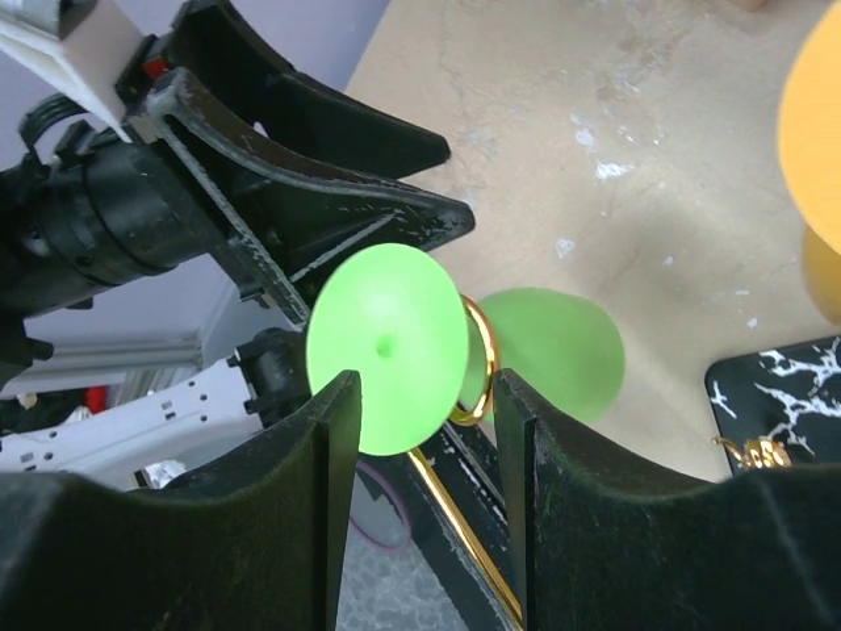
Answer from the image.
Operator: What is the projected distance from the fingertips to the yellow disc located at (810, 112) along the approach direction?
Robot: Close to 1.9 cm.
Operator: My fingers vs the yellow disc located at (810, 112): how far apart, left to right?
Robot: Approximately 8.1 cm right.
